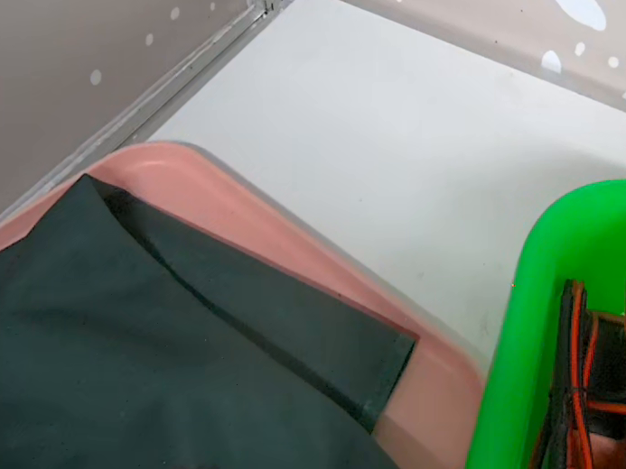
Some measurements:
the point at (x=299, y=458) vs the point at (x=577, y=40) farther - The point at (x=577, y=40).
the point at (x=372, y=123) observed depth - 443 millimeters.
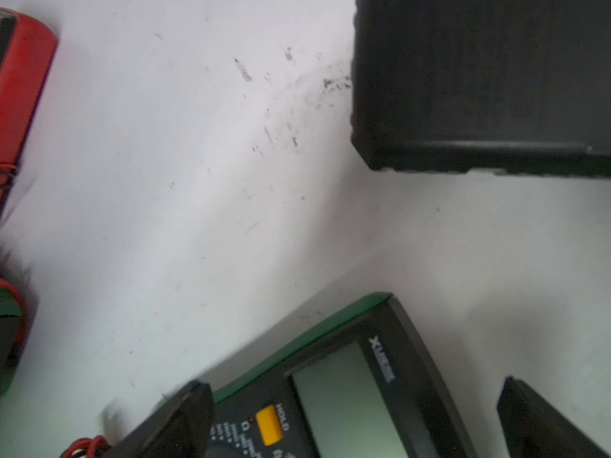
the point at (x=37, y=259) vs the point at (x=128, y=179) farther - The point at (x=37, y=259).
the point at (x=58, y=69) observed depth - 303 millimeters.
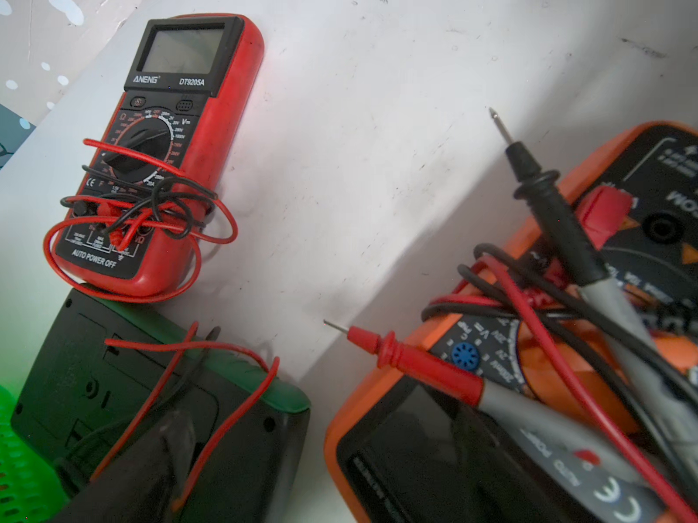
the point at (x=353, y=432) vs the point at (x=666, y=53) farther - The point at (x=666, y=53).
the point at (x=381, y=16) observed depth - 198 millimeters.
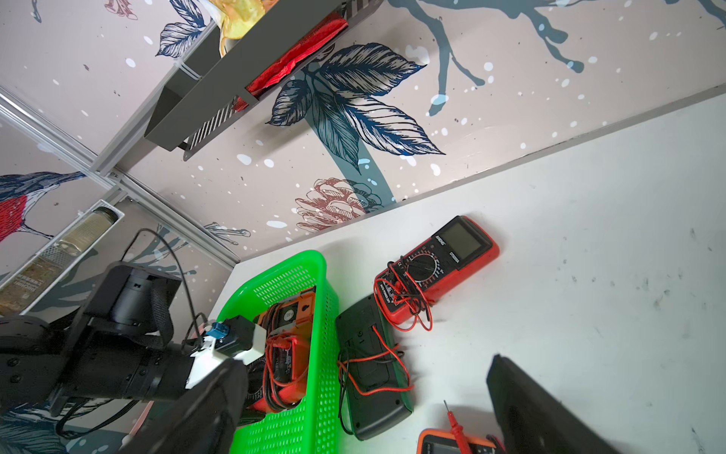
the point at (x=176, y=38) vs the point at (x=141, y=318) farther - The point at (x=176, y=38).
the point at (x=392, y=195) observed depth - 615 millimeters.
